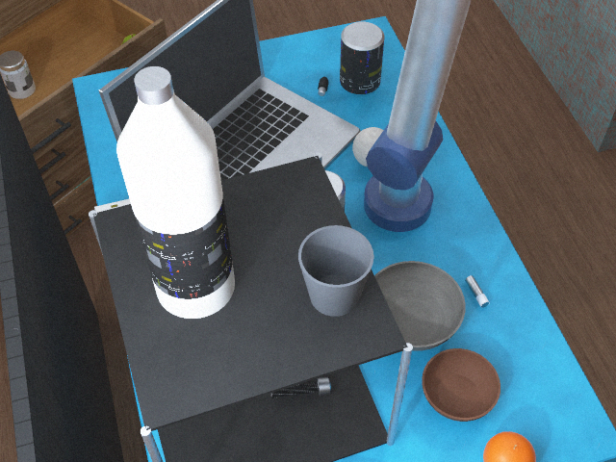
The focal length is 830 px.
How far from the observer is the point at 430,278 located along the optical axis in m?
1.210

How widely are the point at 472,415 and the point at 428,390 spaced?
66 mm

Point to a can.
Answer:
[361, 58]

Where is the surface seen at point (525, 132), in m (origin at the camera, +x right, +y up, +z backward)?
(0.656, 0.298, -2.498)

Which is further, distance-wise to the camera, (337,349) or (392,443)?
(392,443)

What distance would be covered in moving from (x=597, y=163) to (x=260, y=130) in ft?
4.500

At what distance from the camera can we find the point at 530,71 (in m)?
2.657

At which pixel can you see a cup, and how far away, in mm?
(335, 266), 930 mm

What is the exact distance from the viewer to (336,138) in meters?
1.405

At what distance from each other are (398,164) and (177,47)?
1.277 ft

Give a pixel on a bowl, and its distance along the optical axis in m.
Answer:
[461,384], 1.140 m

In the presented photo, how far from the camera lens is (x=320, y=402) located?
112.4 cm

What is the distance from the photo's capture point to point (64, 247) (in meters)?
1.787

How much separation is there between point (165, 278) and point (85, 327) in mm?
1004

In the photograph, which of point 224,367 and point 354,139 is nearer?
point 224,367

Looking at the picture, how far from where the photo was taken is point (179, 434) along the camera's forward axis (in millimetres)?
1099

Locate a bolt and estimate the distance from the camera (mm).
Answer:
(308, 388), 1119 mm

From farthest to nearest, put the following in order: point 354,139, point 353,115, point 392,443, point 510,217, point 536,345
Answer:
point 510,217 → point 353,115 → point 354,139 → point 536,345 → point 392,443

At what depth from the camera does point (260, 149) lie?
4.562 feet

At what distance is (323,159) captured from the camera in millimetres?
1377

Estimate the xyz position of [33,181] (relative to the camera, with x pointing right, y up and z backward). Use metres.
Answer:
(-0.507, 0.092, -1.549)
